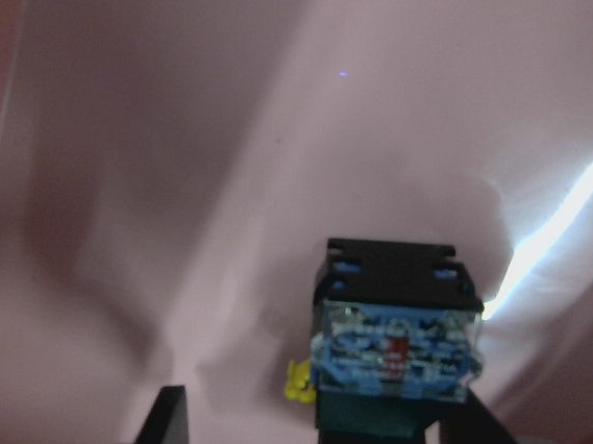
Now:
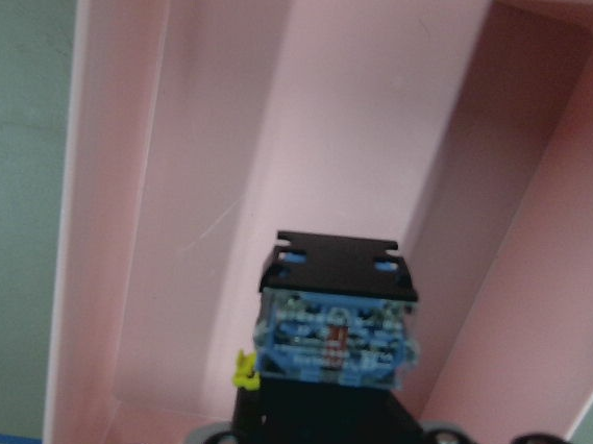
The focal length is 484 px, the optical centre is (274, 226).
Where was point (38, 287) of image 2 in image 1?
out of view
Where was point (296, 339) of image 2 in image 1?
moved
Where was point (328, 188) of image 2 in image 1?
[473, 105]
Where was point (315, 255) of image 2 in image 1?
on the gripper
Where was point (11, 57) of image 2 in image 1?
out of view
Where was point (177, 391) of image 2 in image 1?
out of view
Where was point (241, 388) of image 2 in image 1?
on the gripper
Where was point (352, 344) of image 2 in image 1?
moved
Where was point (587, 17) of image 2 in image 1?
out of view
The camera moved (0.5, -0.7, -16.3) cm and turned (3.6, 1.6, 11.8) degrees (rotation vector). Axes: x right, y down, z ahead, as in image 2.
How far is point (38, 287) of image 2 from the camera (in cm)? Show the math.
In image 1: out of view, so can't triangulate
Depth by eye ≈ 29.8 cm
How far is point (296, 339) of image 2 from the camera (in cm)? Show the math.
In image 1: it moved, so can't triangulate
Depth by eye ≈ 10.4 cm
